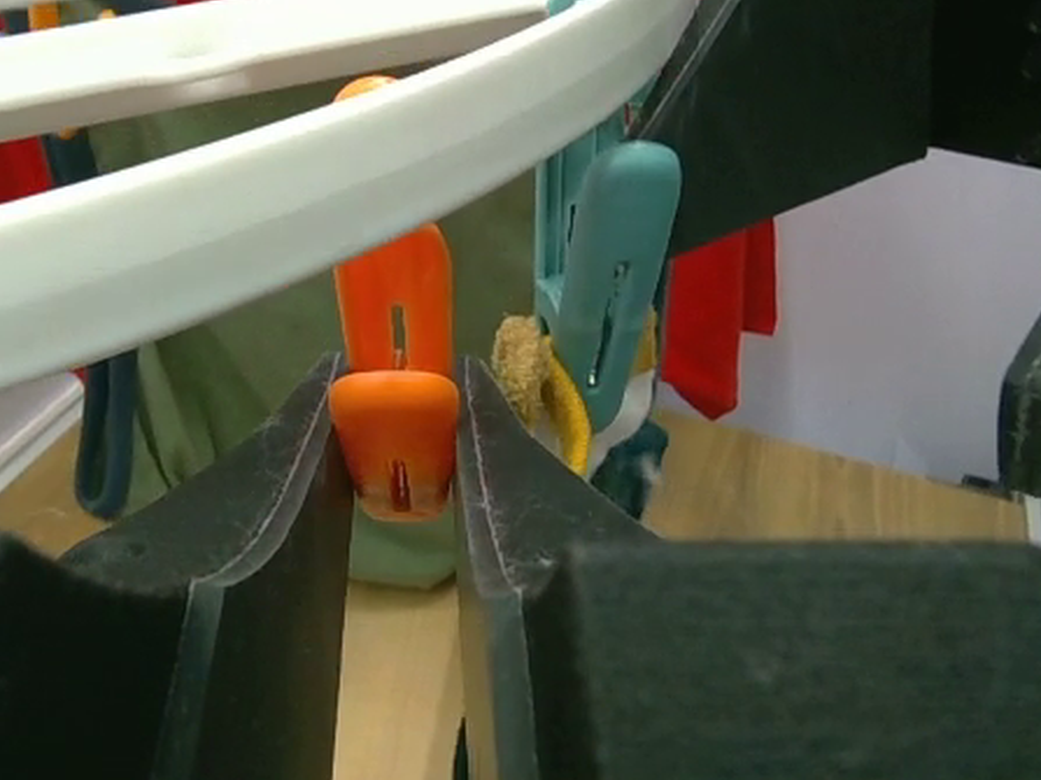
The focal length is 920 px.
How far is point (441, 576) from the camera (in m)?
0.590
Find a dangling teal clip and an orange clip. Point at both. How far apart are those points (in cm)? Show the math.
Dangling teal clip: at (606, 192), depth ≈ 13.6 cm
Orange clip: at (394, 413), depth ≈ 11.8 cm
Offset in the image plane ≈ 4.3 cm
Depth offset = 13.6 − 11.8 = 1.8 cm
Distance = √(offset in the image plane² + depth offset²) = √(4.3² + 1.8²) = 4.7 cm
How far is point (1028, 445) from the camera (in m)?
0.081
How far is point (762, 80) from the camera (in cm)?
14.6
